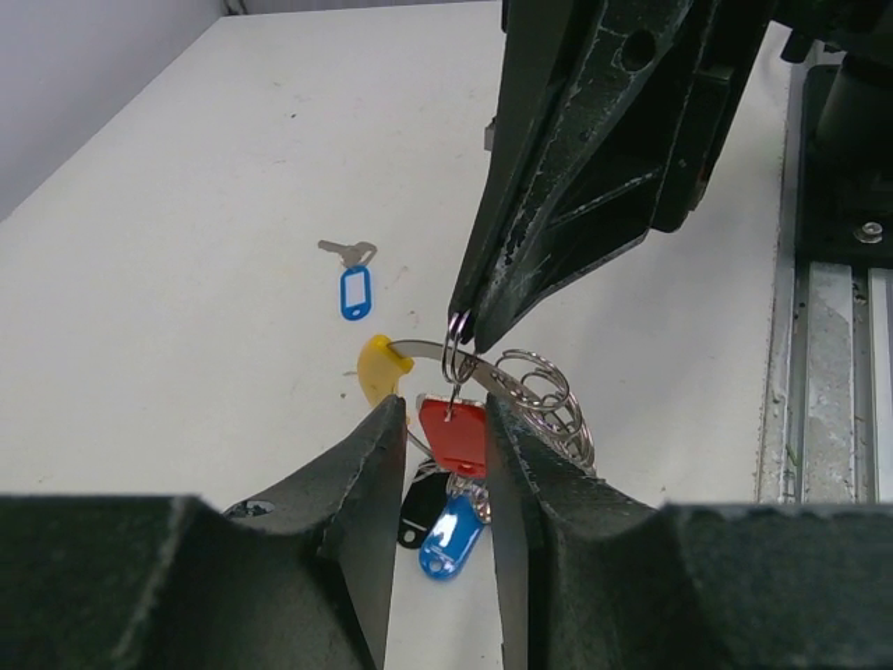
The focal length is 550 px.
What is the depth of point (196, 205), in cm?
49.7
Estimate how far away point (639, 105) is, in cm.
15.4
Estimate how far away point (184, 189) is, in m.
0.517
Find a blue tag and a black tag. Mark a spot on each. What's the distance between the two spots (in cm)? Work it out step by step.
Blue tag: pixel (448, 545), depth ≈ 26.7 cm
Black tag: pixel (426, 496), depth ≈ 28.8 cm
Difference in the image plane ≈ 2.1 cm
Depth difference = 28.8 − 26.7 = 2.1 cm
Distance = √(difference in the image plane² + depth difference²) = √(2.1² + 2.1²) = 3.0 cm
